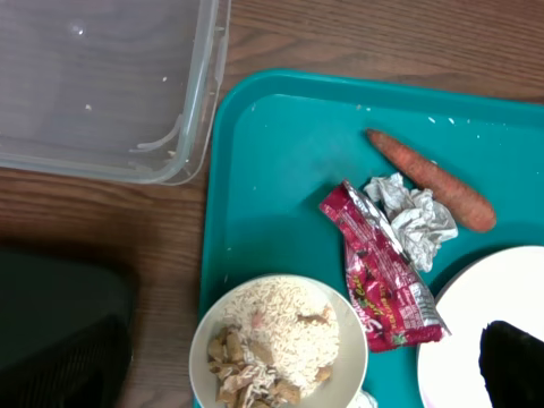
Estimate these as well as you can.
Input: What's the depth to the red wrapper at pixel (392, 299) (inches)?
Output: 10.5
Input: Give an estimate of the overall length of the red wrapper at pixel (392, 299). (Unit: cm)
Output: 13.0
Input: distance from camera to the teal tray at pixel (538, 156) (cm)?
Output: 31.7
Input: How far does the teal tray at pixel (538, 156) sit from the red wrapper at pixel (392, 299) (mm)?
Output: 184
